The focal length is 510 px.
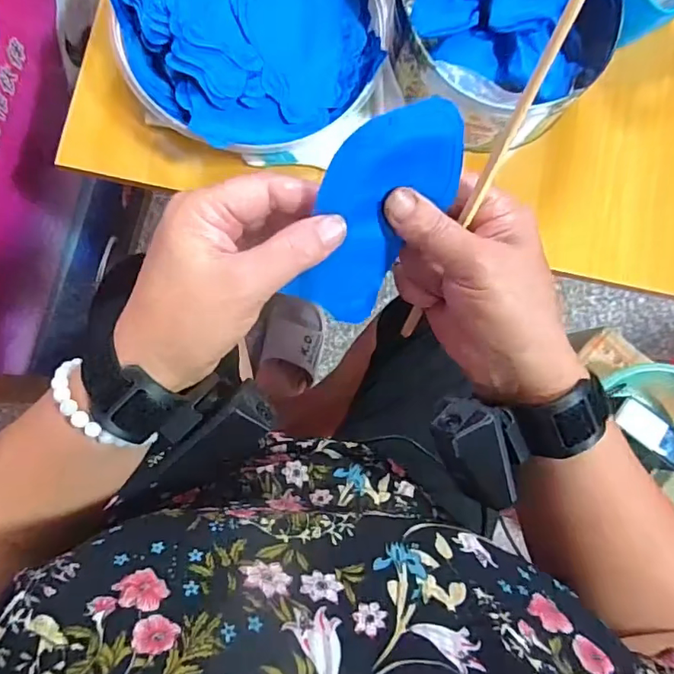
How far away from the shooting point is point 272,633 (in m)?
0.195

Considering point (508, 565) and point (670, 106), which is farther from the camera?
point (670, 106)

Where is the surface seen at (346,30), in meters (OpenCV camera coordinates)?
(0.007, -0.277, 0.464)

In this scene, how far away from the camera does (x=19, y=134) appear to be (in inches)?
20.94

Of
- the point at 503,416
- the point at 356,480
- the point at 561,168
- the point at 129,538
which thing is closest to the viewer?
the point at 129,538

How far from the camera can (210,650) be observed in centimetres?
18.1

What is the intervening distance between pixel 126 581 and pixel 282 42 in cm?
42.5

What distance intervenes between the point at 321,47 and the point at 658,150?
33.2 centimetres

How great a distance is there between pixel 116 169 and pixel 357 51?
0.244m

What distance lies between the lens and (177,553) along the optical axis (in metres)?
0.215

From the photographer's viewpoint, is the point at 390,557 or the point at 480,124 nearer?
the point at 390,557

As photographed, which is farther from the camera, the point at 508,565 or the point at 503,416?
the point at 503,416

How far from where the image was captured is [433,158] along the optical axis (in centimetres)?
25.3

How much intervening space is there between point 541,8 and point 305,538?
1.526ft

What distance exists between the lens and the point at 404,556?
0.241m

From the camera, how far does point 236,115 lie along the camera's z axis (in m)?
0.432

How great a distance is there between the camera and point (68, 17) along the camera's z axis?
555 millimetres

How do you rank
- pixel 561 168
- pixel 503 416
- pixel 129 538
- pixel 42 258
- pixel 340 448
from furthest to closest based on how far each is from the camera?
pixel 42 258
pixel 561 168
pixel 340 448
pixel 503 416
pixel 129 538

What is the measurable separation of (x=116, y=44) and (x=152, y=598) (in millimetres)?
430

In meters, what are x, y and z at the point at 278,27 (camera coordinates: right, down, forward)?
(-0.051, -0.263, 0.434)

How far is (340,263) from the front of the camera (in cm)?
26.8

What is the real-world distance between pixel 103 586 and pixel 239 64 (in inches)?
15.72

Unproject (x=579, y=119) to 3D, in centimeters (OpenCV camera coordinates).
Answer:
(23.0, -20.6, 49.9)
